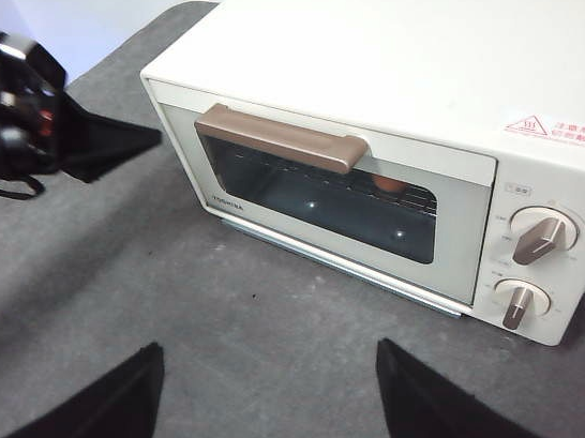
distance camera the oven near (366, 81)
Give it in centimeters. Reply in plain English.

The distance between the lens and the oven near (366, 81) is 33.0 centimeters.

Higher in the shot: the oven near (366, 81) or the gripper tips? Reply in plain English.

In the shot, the oven near (366, 81) appears higher than the gripper tips.

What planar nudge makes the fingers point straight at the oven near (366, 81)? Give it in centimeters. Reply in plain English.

Before approaching the oven near (366, 81), the arm must first move 6.6 centimeters right and 5.4 centimeters up.

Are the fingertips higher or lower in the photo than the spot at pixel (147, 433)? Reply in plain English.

The fingertips are higher in the photo.

